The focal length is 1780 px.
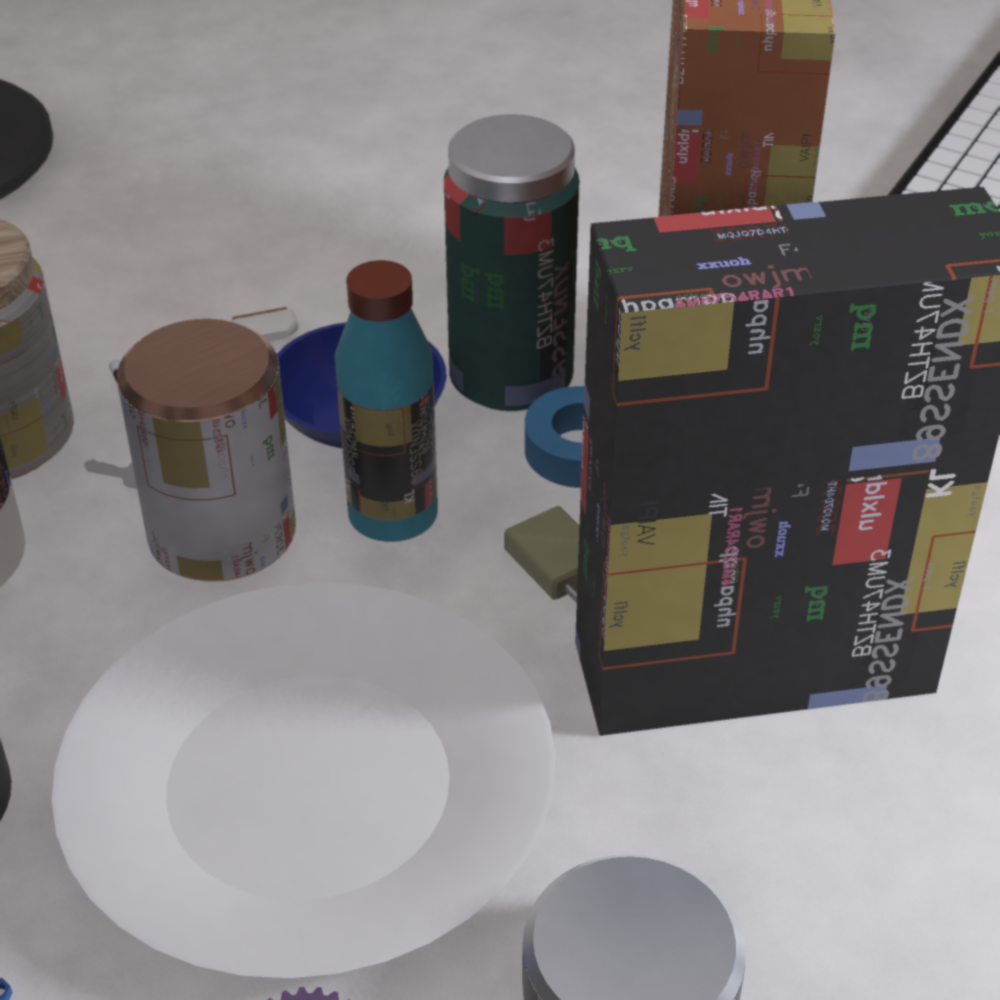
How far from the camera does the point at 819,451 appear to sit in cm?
69.8

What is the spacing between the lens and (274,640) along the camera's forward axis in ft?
2.705

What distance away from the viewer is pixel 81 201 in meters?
1.116

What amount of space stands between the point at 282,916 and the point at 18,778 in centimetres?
14.6

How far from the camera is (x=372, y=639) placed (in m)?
0.824

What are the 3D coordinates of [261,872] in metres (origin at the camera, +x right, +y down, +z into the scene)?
(-0.099, 0.154, 0.737)

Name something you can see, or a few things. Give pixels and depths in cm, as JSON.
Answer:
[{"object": "box", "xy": [783, 453], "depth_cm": 69.6}, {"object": "charger", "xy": [547, 550], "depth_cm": 86.2}]

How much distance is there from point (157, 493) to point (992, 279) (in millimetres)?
392

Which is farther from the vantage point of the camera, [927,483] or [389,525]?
[389,525]

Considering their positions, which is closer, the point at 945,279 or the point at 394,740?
the point at 945,279

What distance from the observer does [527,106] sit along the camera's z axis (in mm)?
1200

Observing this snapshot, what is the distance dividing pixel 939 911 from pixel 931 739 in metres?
0.091

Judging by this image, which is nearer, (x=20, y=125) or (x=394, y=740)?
(x=394, y=740)

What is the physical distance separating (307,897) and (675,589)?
197mm

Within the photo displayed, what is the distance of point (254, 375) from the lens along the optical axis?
81.1 cm

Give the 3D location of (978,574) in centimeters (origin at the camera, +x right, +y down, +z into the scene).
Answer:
(23.4, 3.6, 87.0)

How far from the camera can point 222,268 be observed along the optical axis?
1.063m

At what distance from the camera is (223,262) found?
3.501 ft
